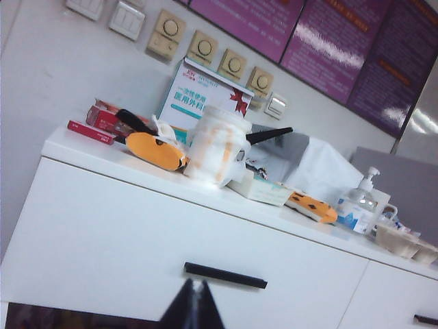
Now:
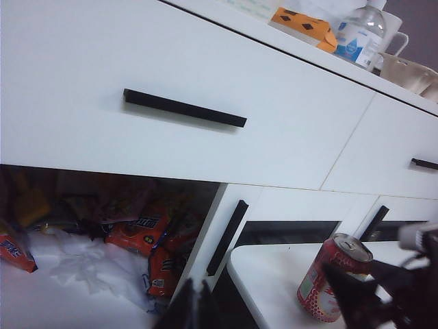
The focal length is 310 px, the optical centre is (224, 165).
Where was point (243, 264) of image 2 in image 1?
out of view
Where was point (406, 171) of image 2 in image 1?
[410, 326]
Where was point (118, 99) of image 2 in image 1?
[179, 269]
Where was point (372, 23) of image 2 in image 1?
[364, 201]
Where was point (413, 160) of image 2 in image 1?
[415, 316]
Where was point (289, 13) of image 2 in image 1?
[299, 195]
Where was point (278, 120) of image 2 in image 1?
[292, 282]
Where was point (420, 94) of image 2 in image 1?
[411, 258]
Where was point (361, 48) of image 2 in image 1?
[356, 220]
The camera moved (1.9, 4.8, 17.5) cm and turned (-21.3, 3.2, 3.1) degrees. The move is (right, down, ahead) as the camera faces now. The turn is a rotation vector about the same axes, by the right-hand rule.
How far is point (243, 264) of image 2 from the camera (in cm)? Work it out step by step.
In image 1: out of view, so can't triangulate
Depth by eye: about 49.4 cm
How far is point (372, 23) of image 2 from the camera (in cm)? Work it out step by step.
In image 1: (364, 201)
Lens distortion: small
Without the rotation = (364, 201) rotated by (21.3, -3.2, -3.1) degrees = (346, 77)
Disparity in y = 77 - 23 = 54 px
Pixels from centre = 77 - 165 = -88 px
Depth = (focal length * move down - pixels from centre * move ahead) / disparity = (310 * 4.8 - (-88) * 17.5) / 54 = (1488 - (-1540)) / 54 = 3028 / 54 = 56.1 cm
